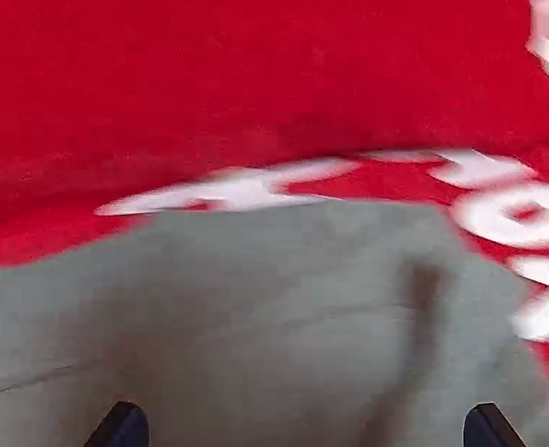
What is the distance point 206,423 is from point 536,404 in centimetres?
15.0

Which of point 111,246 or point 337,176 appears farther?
point 337,176

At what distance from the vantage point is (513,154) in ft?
1.198

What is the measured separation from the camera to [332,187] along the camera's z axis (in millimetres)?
310

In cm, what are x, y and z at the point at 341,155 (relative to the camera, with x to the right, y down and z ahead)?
(5.0, -5.2, 34.0)

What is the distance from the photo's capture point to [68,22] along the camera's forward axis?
0.195 meters

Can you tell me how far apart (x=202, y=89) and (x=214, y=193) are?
88 millimetres

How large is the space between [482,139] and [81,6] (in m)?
0.299

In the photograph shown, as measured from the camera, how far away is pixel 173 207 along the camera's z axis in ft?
0.929

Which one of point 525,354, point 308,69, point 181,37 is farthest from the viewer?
point 308,69

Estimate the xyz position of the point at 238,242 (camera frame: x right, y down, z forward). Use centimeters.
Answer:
(-2.0, 1.0, 25.7)

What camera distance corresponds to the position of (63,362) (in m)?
0.205

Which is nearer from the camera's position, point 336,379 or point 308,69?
point 336,379

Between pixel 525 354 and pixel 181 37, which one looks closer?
pixel 525 354

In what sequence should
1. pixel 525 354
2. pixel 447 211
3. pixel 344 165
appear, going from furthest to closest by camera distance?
pixel 344 165 → pixel 447 211 → pixel 525 354

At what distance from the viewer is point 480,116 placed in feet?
1.006

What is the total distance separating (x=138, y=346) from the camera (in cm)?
21.1

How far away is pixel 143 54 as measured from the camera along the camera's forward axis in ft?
0.708

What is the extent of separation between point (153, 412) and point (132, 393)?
0.015 meters

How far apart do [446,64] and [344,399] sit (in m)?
0.215

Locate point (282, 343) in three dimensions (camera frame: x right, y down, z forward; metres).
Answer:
(0.004, 0.057, 0.210)

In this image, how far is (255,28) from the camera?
22.6cm

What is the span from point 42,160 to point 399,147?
24.3cm
